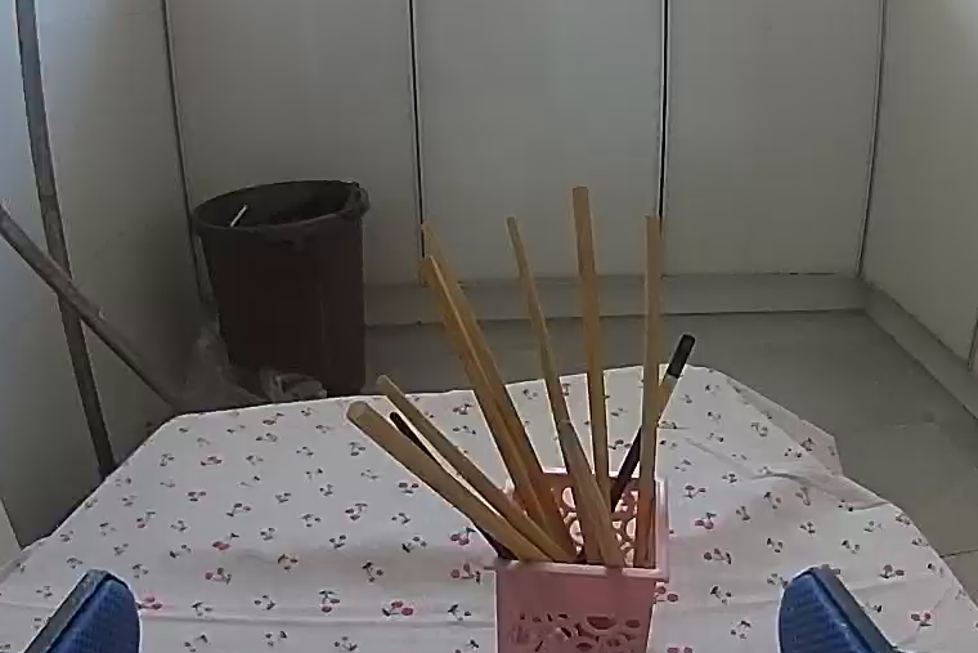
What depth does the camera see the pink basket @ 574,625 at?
Roughly 33 centimetres from the viewpoint.
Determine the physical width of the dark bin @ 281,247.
I'd say 21 centimetres.
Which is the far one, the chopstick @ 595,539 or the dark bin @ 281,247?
The more distant is the dark bin.
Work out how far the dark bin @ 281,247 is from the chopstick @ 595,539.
About 77 centimetres, straight-line.
